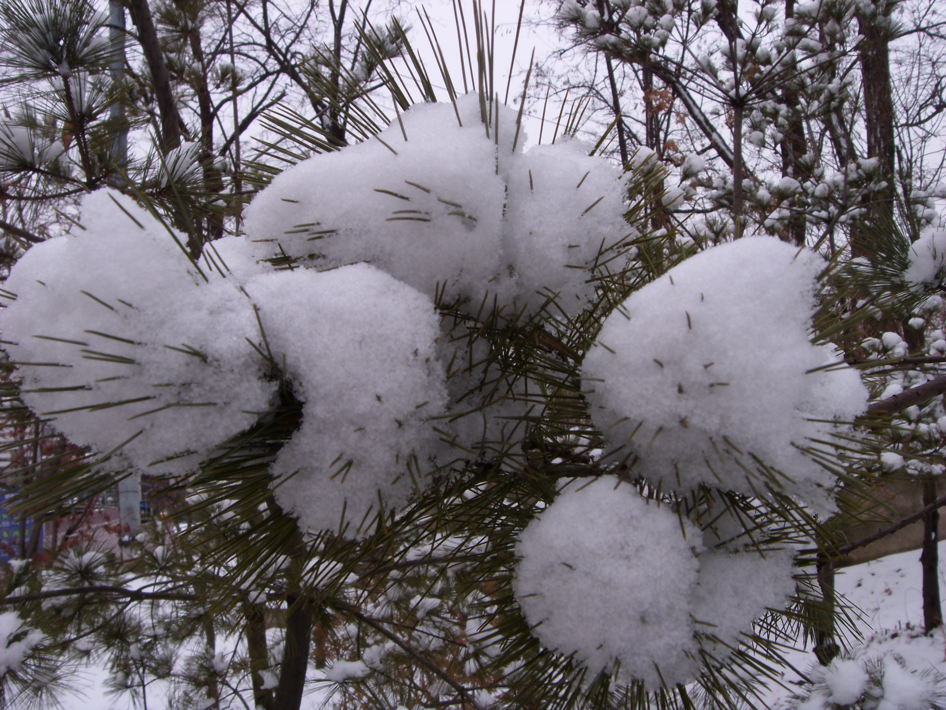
So how far away from us is the tree trunk at (931, 561) in this picture, in centimetres?
Answer:
380.7
Can you measure pixel (809, 503) to the tree trunk at (931, 561), in centimetres?
Answer:
356.6
What distance is pixel (809, 503) from the camera at, in centimetres?
Answer:
103.1
distance pixel (606, 179) and pixel (415, 249)
Give it in centimetres.
Answer:
33.1
What's the z-distance of pixel (415, 249) from the camera, in centimetres?
Answer:
105.1
What's the camera depth reading for pixel (606, 179), in centimetres?
Answer:
110.4
How far away from the viewer does pixel (647, 346) sit, in centimetres?
Answer:
99.1
